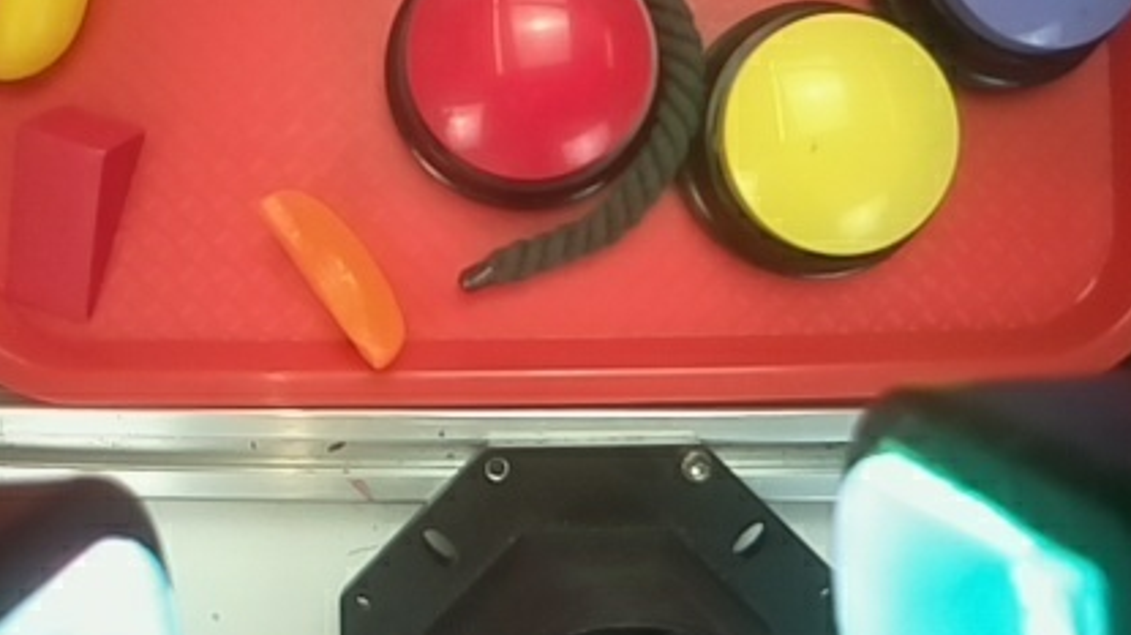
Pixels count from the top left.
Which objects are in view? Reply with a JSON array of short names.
["red tray", "red dome button", "yellow dome button", "blue dome button", "dark twisted rope", "orange wedge", "red wedge-shaped block", "rounded yellow object", "metal rail", "black mounting plate", "gripper fingers"]

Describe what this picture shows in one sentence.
A gripper's camera looks down at a red tray holding red, yellow and blue dome buttons, a dark twisted rope, an orange wedge, a red block and a rounded yellow object, with a metal rail and a black mounting plate beside it.

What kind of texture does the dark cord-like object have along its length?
Twisted, rope-like ridges

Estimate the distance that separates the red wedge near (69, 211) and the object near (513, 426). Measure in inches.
6

